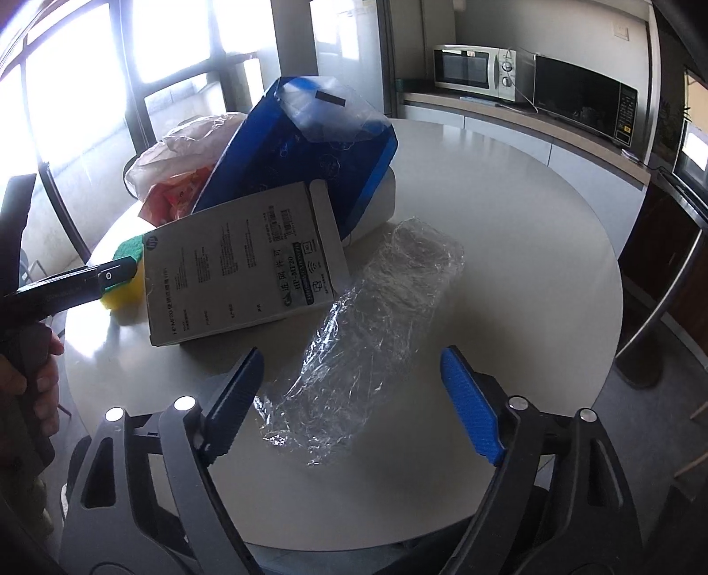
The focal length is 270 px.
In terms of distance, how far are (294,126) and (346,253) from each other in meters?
0.10

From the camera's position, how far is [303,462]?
0.10 meters

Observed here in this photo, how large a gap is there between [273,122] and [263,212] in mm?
57

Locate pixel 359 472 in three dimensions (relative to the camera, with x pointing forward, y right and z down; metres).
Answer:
(0.100, 0.003, 0.085)

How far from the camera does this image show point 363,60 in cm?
101.3

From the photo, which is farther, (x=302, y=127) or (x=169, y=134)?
(x=169, y=134)

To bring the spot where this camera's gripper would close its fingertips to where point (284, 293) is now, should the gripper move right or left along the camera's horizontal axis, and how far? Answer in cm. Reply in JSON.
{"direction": "left", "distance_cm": 3.7}

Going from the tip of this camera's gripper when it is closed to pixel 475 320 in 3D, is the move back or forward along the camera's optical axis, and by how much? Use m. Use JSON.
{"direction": "forward", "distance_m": 0.025}

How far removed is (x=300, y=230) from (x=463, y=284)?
0.11m

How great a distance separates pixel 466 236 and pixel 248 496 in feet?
0.78

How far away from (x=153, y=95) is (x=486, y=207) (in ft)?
6.99

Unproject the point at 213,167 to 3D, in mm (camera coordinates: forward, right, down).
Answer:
(186, -112, -91)

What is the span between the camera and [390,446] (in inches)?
4.22

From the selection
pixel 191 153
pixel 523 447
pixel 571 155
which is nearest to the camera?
pixel 523 447

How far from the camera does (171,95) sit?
4.274 ft

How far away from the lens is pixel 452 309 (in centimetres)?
16.2

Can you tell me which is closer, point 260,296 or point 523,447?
point 523,447

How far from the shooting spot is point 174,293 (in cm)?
13.6

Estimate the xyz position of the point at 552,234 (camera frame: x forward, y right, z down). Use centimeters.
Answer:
(21.0, 19.5, -4.4)

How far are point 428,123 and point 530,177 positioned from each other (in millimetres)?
331

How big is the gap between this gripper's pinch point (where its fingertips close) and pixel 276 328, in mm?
60

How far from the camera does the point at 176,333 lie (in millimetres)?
132

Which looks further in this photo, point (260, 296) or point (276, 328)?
point (276, 328)

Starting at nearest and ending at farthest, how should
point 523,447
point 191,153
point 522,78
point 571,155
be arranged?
point 523,447, point 191,153, point 571,155, point 522,78

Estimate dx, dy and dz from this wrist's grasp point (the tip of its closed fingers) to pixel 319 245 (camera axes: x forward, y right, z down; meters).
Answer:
(0.020, -0.019, -0.055)

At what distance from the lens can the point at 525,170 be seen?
330mm

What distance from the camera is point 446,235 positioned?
0.22 m
